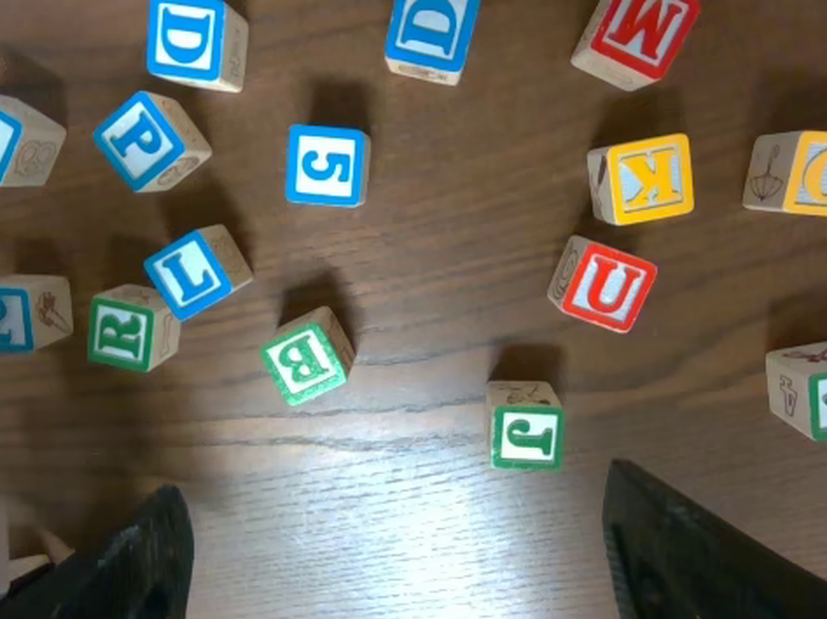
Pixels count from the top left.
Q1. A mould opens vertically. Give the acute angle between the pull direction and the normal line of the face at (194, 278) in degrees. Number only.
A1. 0

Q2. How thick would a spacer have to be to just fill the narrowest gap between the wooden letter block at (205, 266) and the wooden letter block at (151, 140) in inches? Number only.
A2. 1

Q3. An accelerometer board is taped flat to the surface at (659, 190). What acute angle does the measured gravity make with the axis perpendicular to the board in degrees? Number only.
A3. 1

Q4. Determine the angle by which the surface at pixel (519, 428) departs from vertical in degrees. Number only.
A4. 89

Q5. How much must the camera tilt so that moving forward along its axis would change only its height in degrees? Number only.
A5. 13

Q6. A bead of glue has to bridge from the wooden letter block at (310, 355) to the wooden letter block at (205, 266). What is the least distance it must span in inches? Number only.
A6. 1

